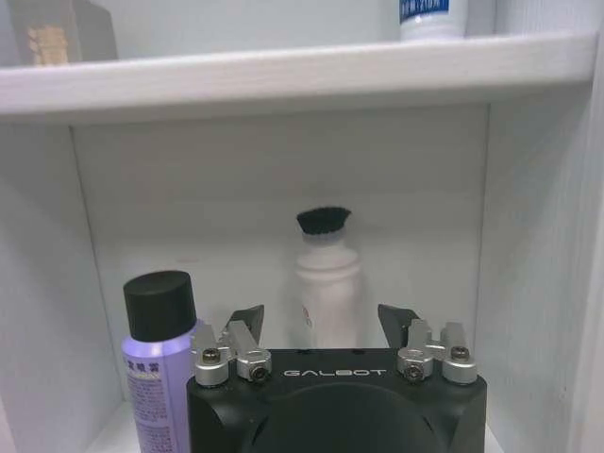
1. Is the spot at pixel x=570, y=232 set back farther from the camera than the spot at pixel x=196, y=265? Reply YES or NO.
NO
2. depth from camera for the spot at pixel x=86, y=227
~0.237 meters
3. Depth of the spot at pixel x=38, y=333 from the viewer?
~0.196 meters
